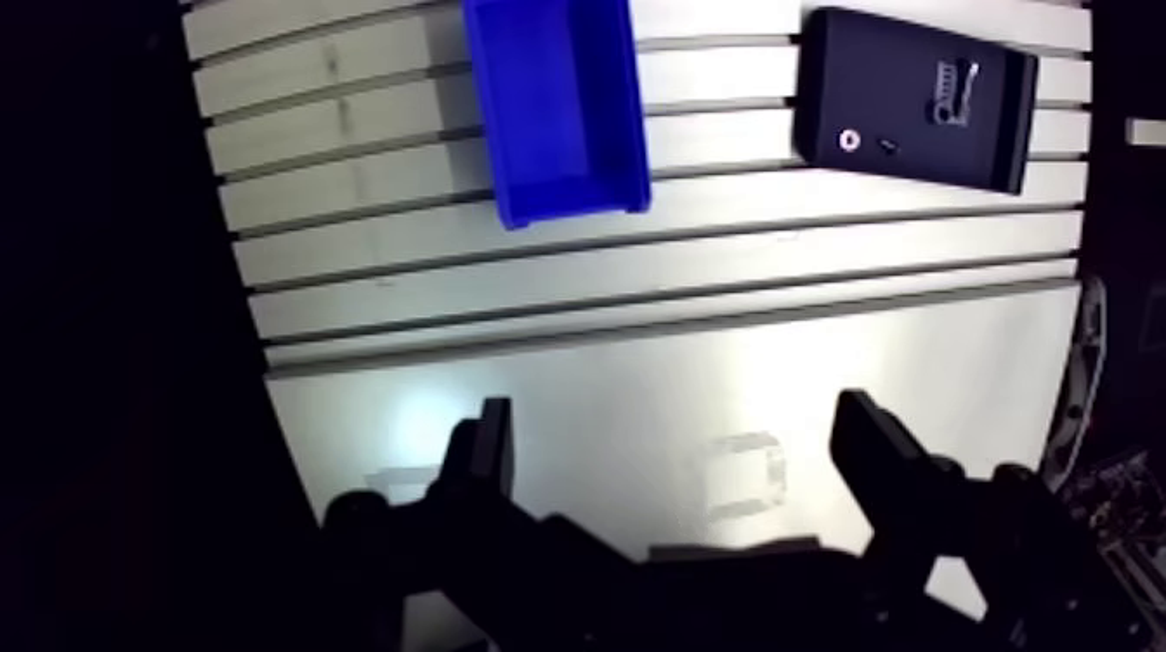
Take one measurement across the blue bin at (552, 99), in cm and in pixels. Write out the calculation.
Real size: about 10.2 cm
Opposite edges: (480, 115), (639, 95)
Size in the image = sqrt((639 - 480)^2 + (115 - 95)^2) = 160 px
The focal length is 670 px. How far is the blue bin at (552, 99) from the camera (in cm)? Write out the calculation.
Distance = focal length * real size / size in the image = 670 * 10.2 / 160 = 42.7 cm
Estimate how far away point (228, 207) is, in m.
0.498
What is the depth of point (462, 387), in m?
0.556
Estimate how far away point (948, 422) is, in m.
0.585
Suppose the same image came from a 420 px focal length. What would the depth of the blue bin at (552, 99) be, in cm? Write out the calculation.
Distance = focal length * real size / size in the image = 420 * 10.2 / 160 = 26.8 cm
